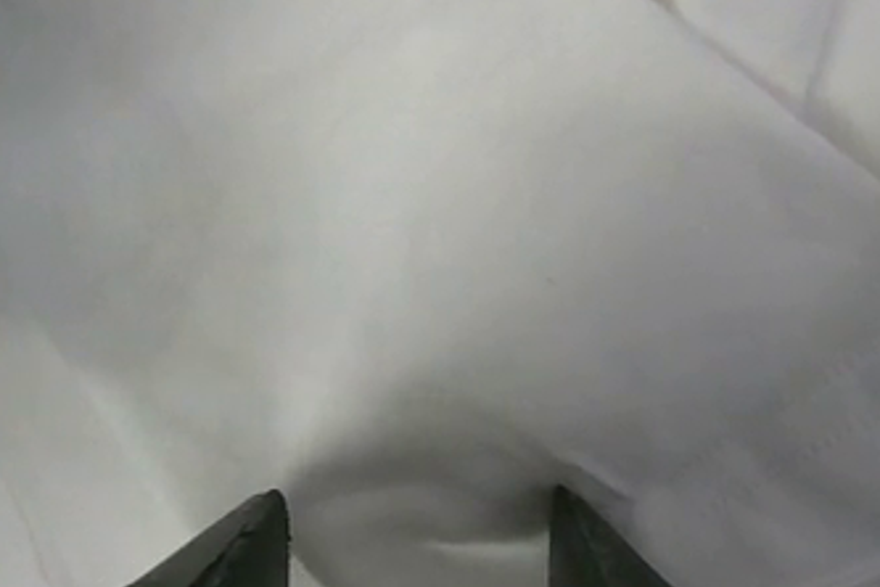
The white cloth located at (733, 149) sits 68 millimetres from the gripper's fingertips.
